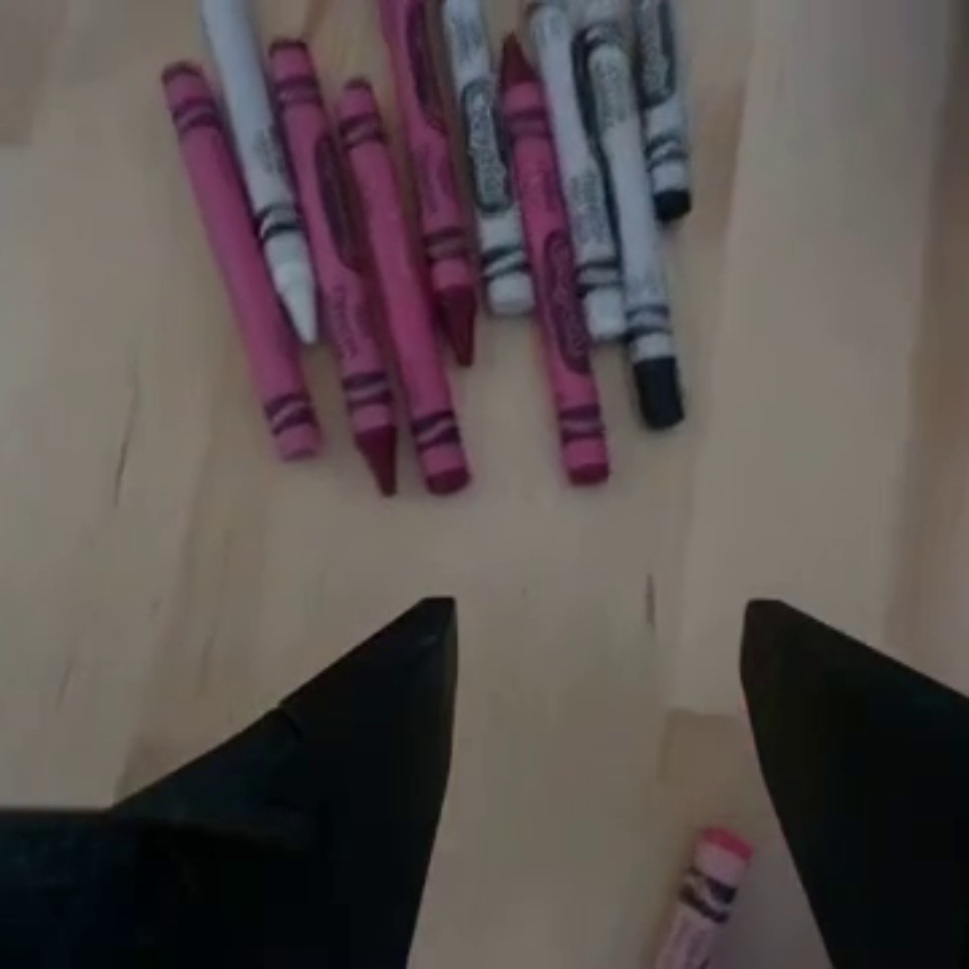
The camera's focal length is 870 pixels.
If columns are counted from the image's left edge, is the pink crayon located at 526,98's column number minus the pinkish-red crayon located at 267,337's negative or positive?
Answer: positive
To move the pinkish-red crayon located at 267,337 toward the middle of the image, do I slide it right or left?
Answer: right
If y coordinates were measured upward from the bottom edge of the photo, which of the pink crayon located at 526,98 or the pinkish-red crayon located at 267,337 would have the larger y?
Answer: the pink crayon
